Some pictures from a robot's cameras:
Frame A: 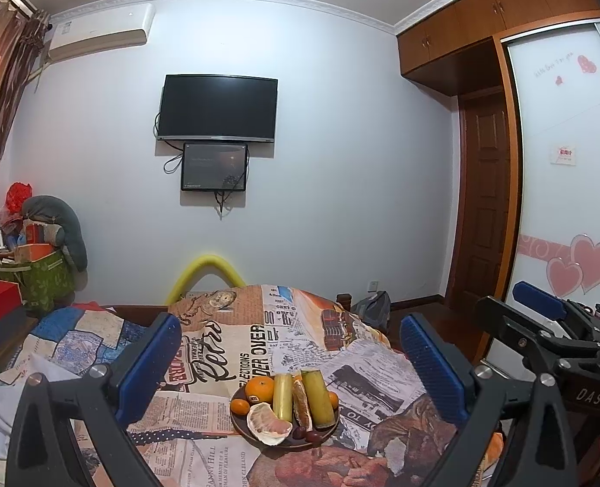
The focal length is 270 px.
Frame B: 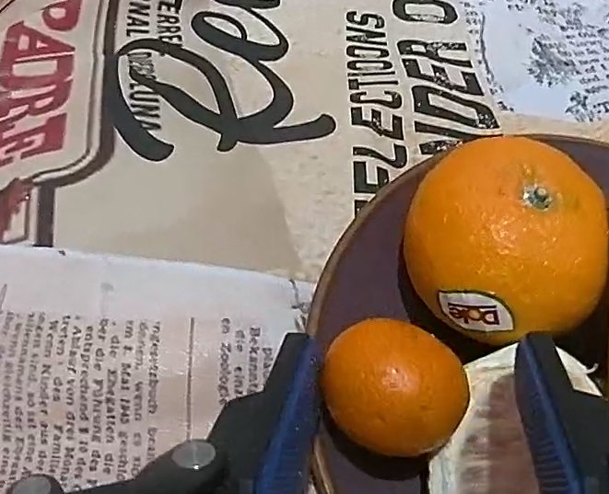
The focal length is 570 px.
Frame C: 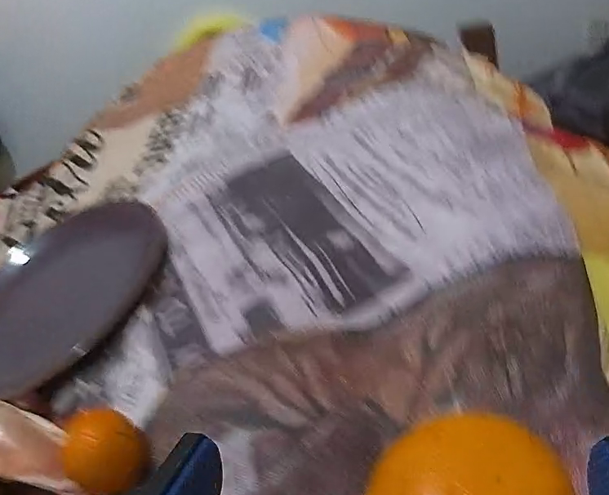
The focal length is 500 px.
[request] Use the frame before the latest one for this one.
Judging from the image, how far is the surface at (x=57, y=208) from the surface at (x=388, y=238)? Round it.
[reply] It comes to 0.1 m.
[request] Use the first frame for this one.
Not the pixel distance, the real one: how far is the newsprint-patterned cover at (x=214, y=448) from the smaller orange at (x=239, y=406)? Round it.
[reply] Around 0.1 m.
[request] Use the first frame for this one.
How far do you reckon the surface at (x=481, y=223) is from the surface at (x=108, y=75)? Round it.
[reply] 3.1 m or so.
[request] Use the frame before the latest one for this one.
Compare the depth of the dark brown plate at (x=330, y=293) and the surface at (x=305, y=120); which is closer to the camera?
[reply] Pretty sure it's the dark brown plate at (x=330, y=293).
